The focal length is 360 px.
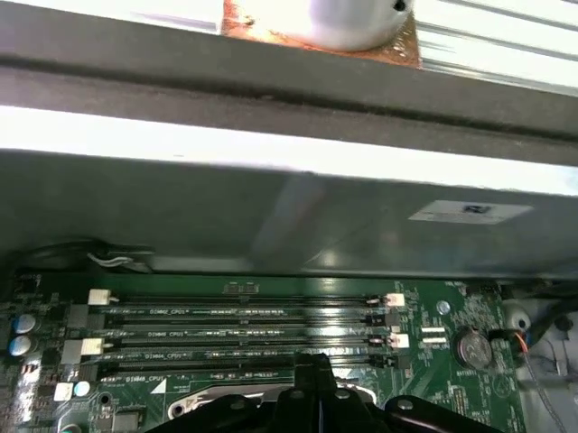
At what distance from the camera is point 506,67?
310mm

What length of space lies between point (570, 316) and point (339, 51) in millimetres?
249

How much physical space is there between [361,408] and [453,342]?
131mm

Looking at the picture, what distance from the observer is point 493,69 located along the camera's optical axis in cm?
30.6

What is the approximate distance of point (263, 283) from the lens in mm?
189

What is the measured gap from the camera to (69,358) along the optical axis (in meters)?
0.154

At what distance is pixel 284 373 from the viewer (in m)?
0.177

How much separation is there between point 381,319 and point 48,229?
0.500 ft

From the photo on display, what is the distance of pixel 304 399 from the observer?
105 millimetres

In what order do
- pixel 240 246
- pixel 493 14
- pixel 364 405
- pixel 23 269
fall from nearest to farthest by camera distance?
1. pixel 364 405
2. pixel 240 246
3. pixel 23 269
4. pixel 493 14

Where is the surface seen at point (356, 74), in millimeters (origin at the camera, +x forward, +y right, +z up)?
(50, 10, 21)

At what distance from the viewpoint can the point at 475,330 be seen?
20.5 centimetres

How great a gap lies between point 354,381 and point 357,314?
34 mm

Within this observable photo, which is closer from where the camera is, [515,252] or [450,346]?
[515,252]

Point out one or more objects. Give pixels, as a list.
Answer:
- case wall [272,217]

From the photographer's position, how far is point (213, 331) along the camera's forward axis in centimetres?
17.6

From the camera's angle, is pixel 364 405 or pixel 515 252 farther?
pixel 515 252

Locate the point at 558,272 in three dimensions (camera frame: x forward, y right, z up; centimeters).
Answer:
(20.3, 15.5, -3.0)
